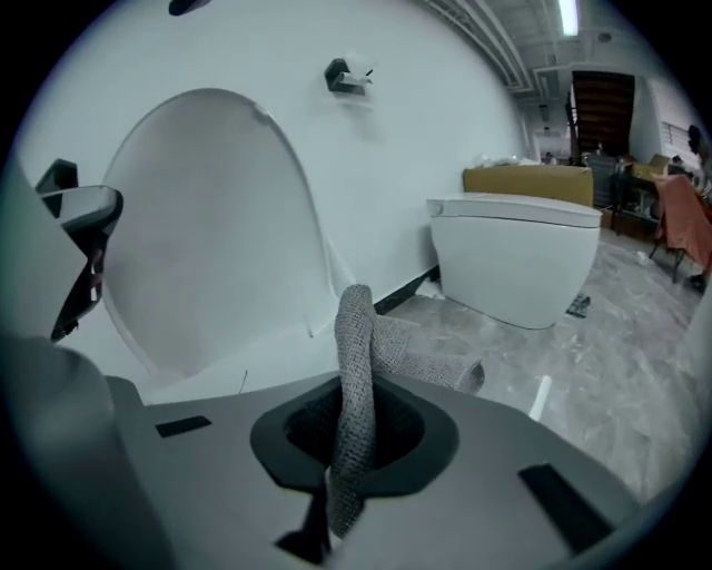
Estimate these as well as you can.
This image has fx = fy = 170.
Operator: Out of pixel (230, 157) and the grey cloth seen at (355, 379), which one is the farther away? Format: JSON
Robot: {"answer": "pixel (230, 157)"}
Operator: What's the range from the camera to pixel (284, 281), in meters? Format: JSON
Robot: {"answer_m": 0.21}
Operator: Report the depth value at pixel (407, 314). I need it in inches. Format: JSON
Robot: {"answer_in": 32}
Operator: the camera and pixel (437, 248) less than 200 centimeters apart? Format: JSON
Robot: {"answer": true}
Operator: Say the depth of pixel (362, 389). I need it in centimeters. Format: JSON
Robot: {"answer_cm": 8}
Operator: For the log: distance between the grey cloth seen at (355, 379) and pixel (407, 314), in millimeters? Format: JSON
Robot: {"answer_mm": 766}
